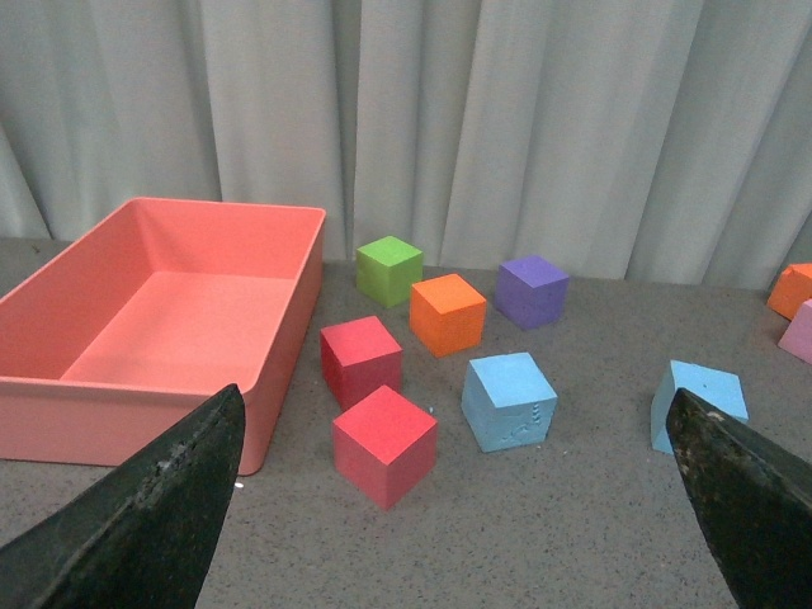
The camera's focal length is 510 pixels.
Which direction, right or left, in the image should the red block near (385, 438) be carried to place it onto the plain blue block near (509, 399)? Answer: right
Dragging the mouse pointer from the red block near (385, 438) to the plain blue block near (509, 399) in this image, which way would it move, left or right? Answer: right
